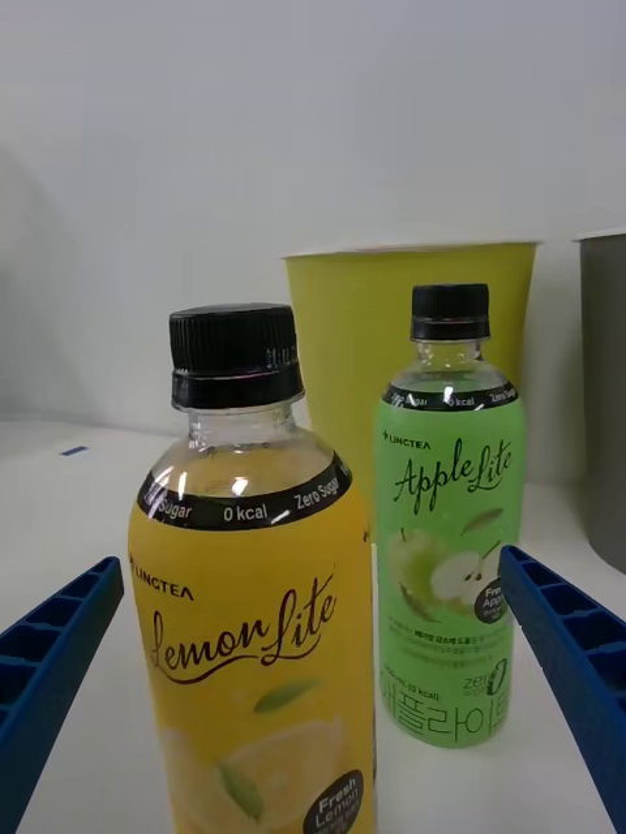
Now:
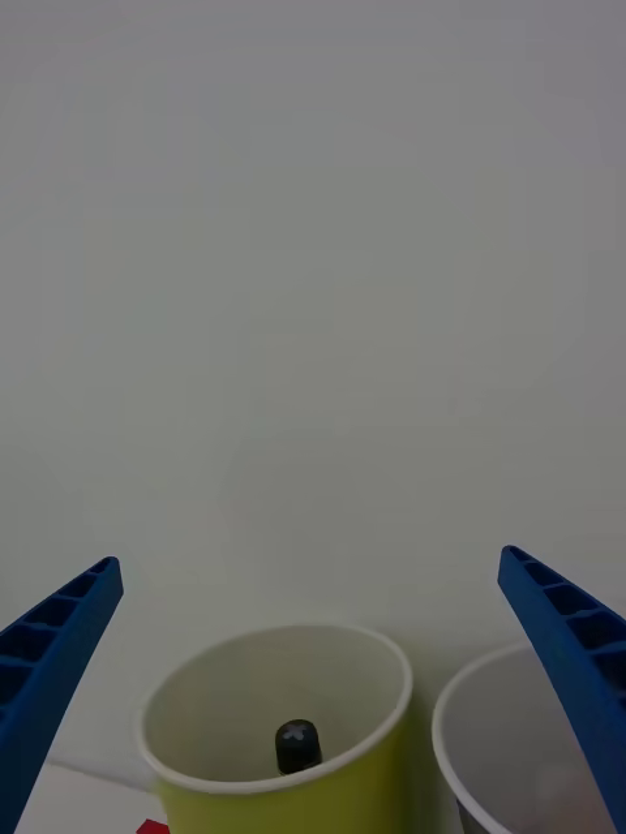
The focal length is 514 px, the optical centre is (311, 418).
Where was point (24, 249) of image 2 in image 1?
out of view
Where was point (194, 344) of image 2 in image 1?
out of view
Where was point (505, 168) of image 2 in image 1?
out of view
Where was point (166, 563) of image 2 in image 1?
[270, 196]
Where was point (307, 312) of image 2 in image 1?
out of view
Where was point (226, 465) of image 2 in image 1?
[349, 70]
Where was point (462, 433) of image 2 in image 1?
out of view
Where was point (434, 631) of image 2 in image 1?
[545, 225]
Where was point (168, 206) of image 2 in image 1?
out of view
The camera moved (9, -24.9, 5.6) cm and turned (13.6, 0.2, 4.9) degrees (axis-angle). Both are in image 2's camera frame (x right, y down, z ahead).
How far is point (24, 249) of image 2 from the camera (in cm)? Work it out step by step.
Match in image 1: out of view, so can't triangulate
Estimated depth: about 53.8 cm
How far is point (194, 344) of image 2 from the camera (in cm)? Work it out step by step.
Match in image 1: out of view, so can't triangulate
Estimated depth: about 47.0 cm
